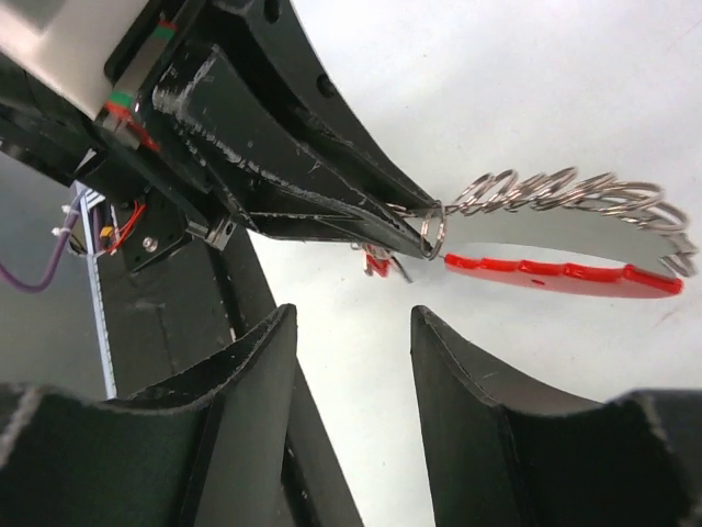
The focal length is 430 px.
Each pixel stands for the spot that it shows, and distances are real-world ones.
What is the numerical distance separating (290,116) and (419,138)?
0.215 meters

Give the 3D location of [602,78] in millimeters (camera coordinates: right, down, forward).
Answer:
(184, -140, 316)

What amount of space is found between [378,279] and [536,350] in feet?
0.387

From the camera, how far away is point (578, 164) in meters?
0.300

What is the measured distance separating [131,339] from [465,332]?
11.24 inches

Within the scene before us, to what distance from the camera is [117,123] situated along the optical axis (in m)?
0.118

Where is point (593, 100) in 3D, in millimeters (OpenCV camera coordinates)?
(175, -122, 312)

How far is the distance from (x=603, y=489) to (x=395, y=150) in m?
0.337

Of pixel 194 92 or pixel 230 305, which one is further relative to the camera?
pixel 230 305

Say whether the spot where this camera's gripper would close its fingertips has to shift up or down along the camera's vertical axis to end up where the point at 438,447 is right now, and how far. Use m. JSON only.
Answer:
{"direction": "down", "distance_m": 0.025}

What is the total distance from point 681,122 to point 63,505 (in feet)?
1.209

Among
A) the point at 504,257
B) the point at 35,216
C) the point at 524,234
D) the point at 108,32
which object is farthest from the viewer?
the point at 35,216

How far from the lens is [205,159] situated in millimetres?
141

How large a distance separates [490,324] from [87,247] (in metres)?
0.407

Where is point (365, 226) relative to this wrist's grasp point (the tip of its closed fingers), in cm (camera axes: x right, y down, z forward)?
(0.5, -3.3, 3.0)

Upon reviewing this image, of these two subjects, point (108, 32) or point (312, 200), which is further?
point (312, 200)

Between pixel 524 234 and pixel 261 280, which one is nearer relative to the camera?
pixel 524 234

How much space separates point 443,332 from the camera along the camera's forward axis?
0.114m

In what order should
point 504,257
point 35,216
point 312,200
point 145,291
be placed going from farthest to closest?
1. point 35,216
2. point 145,291
3. point 504,257
4. point 312,200

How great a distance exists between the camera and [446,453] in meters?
0.089

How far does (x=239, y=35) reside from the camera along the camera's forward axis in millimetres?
130

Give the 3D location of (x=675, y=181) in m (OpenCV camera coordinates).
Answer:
(0.206, -0.055, 0.274)

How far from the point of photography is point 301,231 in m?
0.199

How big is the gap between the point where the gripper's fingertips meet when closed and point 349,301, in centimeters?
17.3

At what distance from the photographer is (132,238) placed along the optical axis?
414 millimetres

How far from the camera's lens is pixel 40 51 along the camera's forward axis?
10.0cm

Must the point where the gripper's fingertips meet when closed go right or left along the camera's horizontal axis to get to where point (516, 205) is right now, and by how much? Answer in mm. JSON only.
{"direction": "right", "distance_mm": 51}
